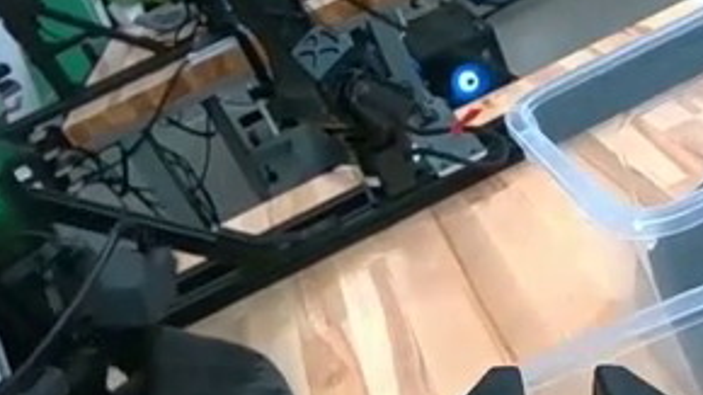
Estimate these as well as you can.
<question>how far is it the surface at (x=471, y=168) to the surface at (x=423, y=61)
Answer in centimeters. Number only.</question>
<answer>161.2</answer>
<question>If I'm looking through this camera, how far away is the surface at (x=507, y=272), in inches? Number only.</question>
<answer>23.3</answer>
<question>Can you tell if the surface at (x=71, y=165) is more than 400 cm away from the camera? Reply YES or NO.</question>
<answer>NO</answer>
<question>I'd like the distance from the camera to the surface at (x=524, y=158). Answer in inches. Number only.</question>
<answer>28.6</answer>
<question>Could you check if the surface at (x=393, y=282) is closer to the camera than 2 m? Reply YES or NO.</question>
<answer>YES</answer>
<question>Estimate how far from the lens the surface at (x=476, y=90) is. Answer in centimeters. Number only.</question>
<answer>232.1</answer>
